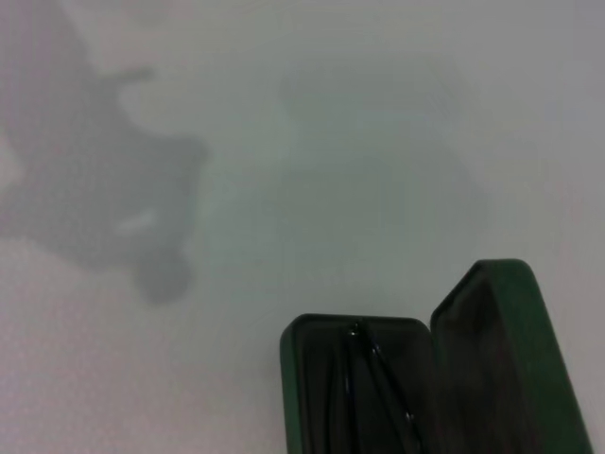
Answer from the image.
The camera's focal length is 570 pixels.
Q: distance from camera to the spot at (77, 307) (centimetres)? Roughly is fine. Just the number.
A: 25
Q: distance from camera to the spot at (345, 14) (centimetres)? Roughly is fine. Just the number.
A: 36
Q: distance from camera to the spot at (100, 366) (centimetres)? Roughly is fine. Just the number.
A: 24
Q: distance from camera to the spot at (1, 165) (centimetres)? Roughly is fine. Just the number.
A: 27
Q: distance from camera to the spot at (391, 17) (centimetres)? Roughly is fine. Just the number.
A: 36
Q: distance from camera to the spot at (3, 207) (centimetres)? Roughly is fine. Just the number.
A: 26
